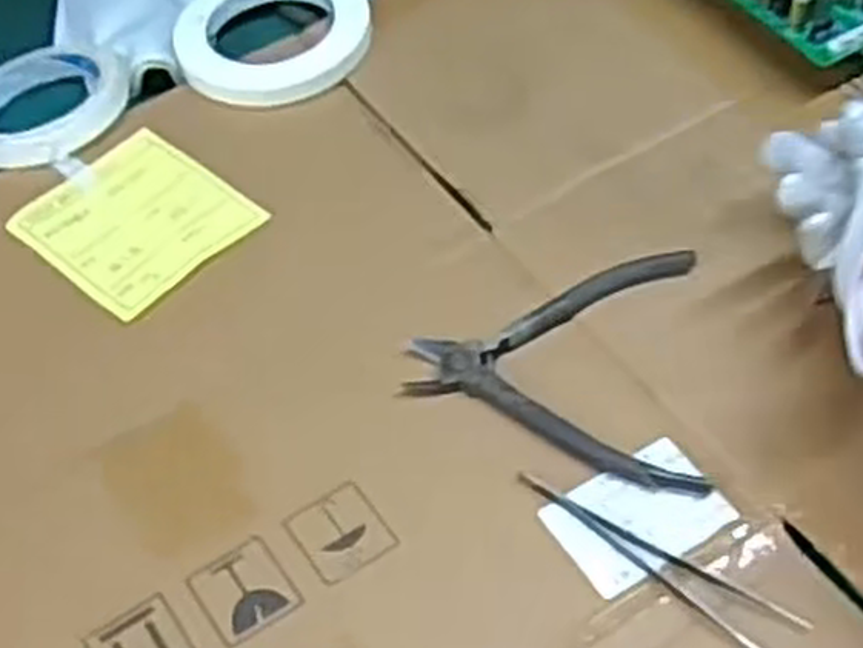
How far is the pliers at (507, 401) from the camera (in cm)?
55.0
